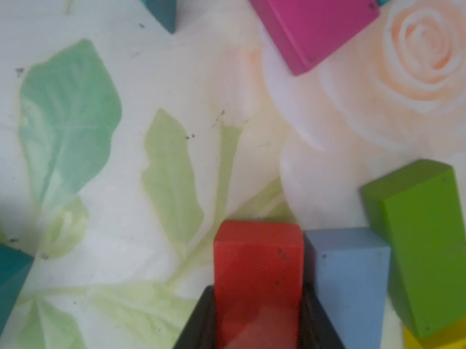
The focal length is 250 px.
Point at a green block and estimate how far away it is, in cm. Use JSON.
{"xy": [413, 208], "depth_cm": 9.3}
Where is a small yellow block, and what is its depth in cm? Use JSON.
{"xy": [460, 345], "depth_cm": 10.4}
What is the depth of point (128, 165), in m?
0.090
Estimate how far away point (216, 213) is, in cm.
9.8
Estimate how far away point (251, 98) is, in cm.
9.2
